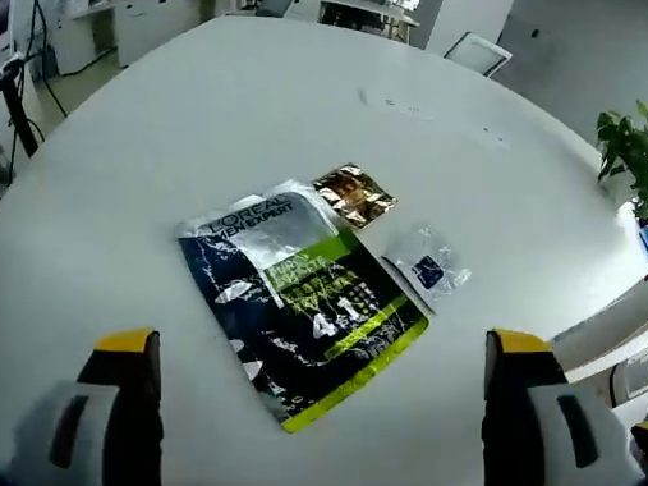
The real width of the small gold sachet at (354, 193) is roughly 0.061 m.
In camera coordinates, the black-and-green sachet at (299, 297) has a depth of 0.166 m.
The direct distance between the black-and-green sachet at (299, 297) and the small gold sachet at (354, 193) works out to 0.110 m.
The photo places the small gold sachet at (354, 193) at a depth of 0.238 m.
